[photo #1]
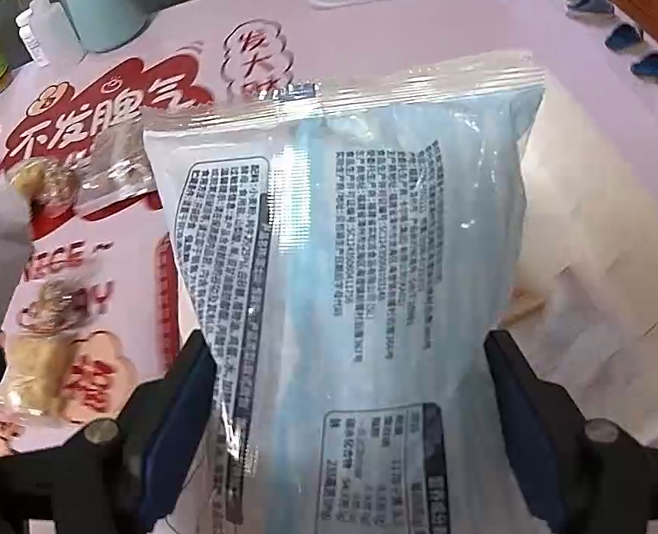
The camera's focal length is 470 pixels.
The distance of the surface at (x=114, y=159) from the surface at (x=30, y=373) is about 21.0 centimeters.
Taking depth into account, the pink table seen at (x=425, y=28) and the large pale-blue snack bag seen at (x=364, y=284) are 50.4 centimeters apart.
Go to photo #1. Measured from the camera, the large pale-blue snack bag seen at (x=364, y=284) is 10.9 centimeters away.
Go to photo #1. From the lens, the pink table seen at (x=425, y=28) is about 50.6 centimeters away.
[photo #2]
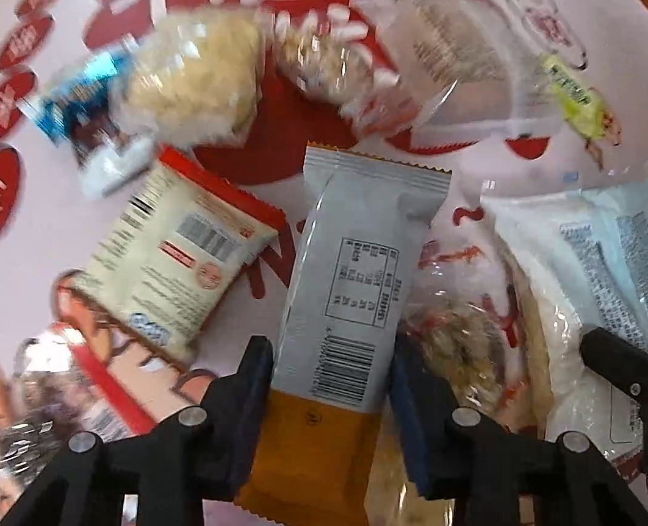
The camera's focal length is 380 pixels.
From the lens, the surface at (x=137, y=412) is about 13.8 centimeters away.
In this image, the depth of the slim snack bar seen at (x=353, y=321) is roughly 10.1 centimeters.
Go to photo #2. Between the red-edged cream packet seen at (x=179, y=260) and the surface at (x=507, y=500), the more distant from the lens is the red-edged cream packet seen at (x=179, y=260).
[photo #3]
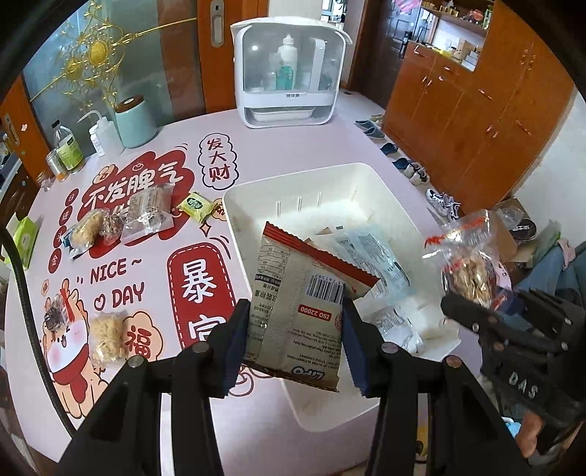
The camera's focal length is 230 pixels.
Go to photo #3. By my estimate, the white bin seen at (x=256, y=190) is 30.8 centimeters from the camera.
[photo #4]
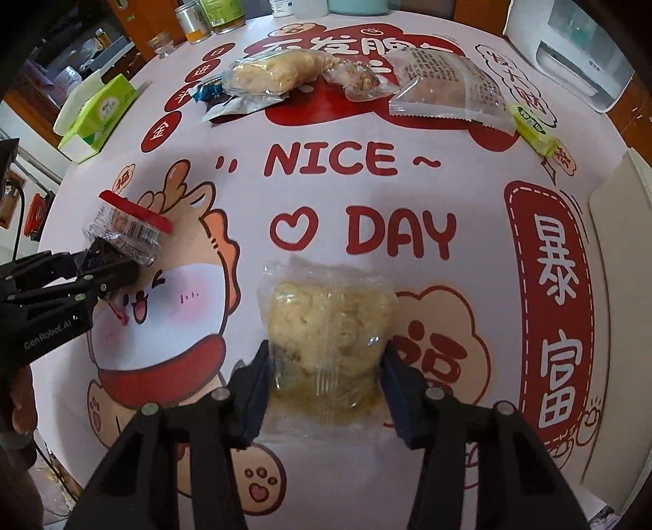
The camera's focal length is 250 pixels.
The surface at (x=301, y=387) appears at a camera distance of 10.5 centimeters.
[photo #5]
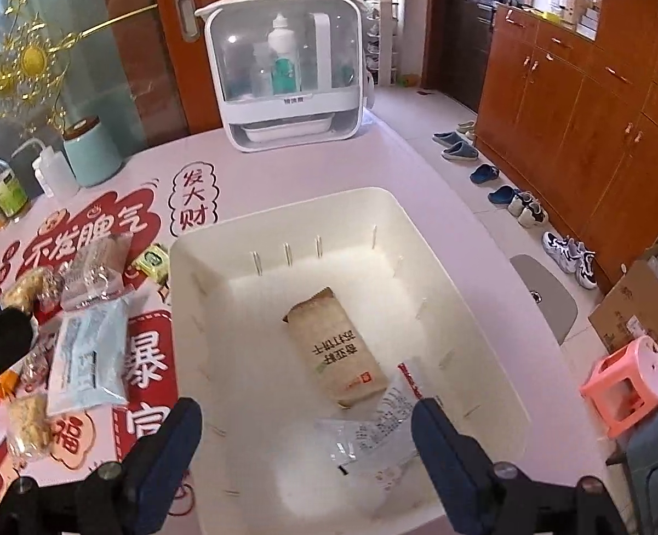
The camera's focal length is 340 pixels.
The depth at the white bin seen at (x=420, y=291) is 33.0 centimeters.
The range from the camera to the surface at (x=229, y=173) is 53.8 centimeters.
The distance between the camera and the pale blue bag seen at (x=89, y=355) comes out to 27.9 centimeters.
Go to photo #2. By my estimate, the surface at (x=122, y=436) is 13.4 centimeters from the camera.
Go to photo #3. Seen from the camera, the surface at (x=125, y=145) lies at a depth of 45.2 centimeters.
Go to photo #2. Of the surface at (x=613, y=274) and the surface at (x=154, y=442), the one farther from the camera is the surface at (x=613, y=274).
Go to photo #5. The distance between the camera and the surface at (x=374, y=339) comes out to 33.2 centimeters.
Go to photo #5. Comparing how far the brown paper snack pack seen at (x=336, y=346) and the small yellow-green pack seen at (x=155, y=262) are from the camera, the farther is the small yellow-green pack.
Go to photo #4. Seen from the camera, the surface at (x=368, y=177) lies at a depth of 14.8 centimeters.
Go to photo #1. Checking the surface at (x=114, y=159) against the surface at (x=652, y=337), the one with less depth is the surface at (x=652, y=337).
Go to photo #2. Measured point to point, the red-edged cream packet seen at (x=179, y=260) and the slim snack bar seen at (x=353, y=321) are 7.9 centimeters apart.
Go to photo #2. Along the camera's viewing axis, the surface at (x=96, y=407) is 13.5 centimeters out.
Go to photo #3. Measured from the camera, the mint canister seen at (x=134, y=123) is 40.7 centimeters away.
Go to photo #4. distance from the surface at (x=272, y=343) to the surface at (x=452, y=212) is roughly 12.9 centimeters
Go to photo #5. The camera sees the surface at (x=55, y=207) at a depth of 53.0 centimeters.
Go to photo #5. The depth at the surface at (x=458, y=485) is 7.1 centimeters.
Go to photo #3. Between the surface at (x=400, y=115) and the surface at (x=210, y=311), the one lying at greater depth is the surface at (x=400, y=115).
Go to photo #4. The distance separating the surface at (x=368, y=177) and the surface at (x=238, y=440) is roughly 15.3 centimeters.
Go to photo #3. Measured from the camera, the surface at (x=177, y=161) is 43.6 centimeters away.
